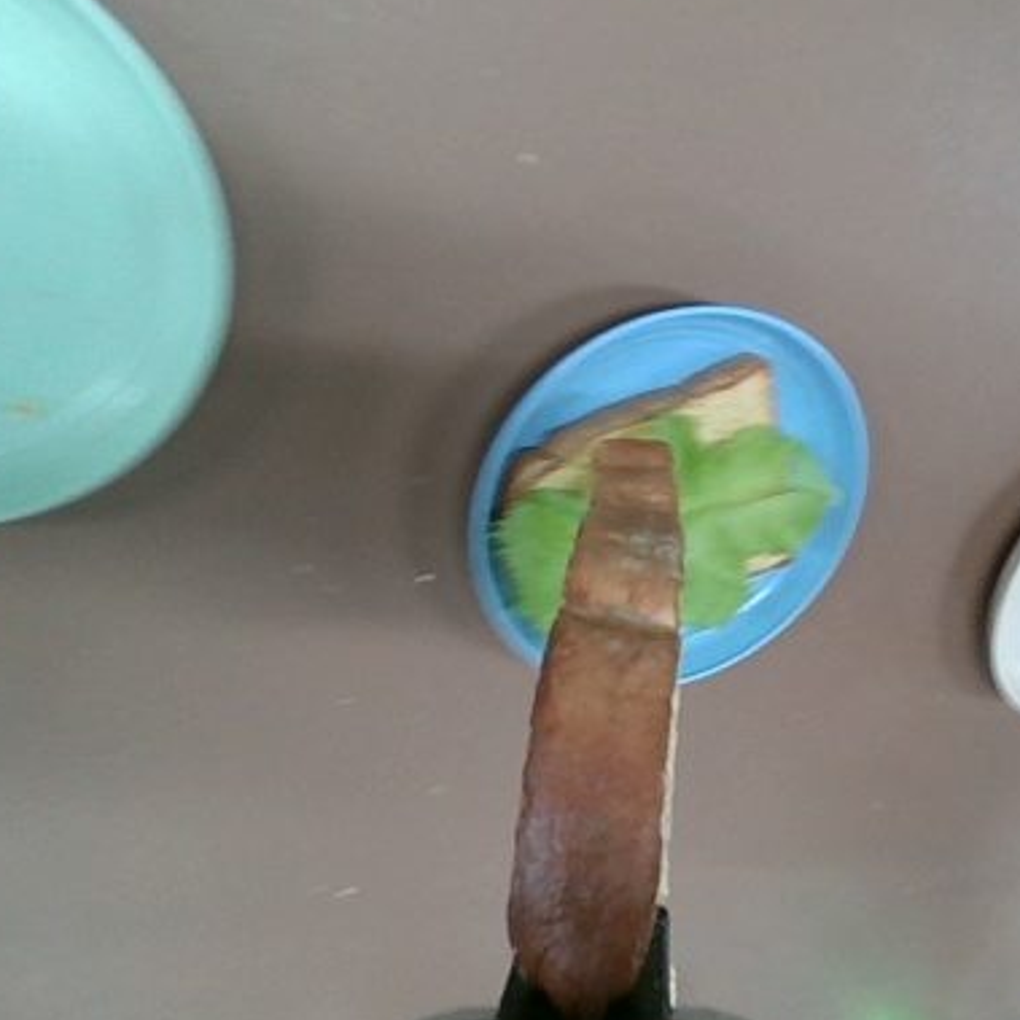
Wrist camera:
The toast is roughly 1.8 cm across.
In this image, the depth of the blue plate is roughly 52.4 cm.
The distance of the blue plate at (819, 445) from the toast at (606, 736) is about 41.0 cm.
